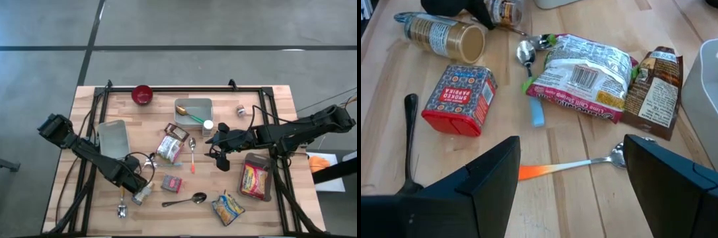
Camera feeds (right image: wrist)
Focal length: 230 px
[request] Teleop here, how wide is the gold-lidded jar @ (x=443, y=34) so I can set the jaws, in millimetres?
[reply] About 56 mm
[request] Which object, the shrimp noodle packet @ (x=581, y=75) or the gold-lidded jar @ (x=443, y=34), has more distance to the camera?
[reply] The gold-lidded jar
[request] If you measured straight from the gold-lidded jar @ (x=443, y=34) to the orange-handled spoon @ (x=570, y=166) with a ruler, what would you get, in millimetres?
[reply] About 259 mm
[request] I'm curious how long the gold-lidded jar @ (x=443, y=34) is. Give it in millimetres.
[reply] About 125 mm
